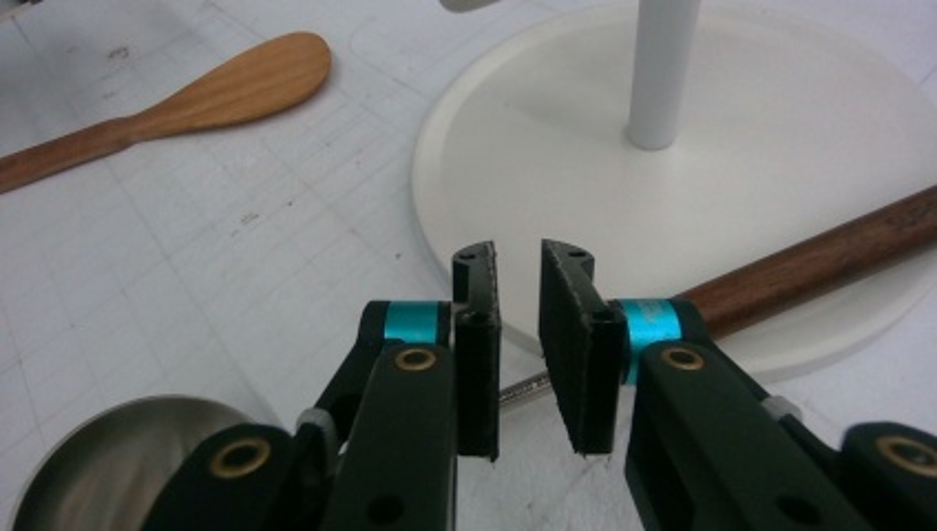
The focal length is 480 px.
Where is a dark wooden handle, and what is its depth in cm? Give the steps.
Location: (832, 259)
Opposite edges: (806, 242), (827, 291)
Apparent size = √((827 − 806)² + (291 − 242)²) = 53 px
True size ≈ 1.5 cm
Depth = focal length × true size ÷ apparent size = 480 × 1.5 ÷ 53 = 13.6 cm
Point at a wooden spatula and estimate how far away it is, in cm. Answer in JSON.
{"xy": [268, 80], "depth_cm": 28.3}
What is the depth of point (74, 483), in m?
0.12
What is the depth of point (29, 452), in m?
0.18
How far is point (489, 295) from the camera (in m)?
0.08
